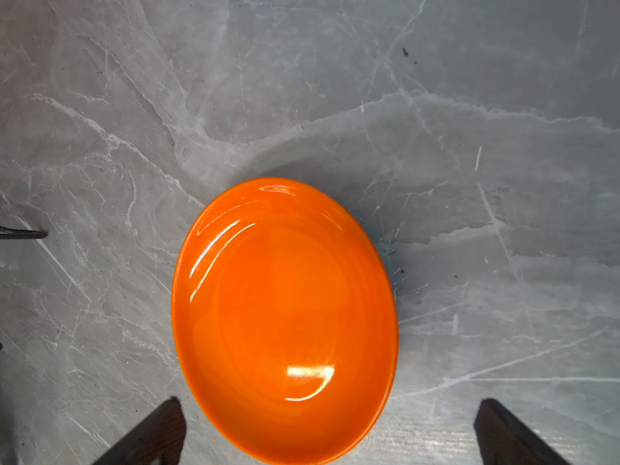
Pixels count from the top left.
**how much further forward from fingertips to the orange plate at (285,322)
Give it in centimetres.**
8

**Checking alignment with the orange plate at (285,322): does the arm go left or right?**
left

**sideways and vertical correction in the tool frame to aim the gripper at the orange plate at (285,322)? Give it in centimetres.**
3 to the left, 4 down

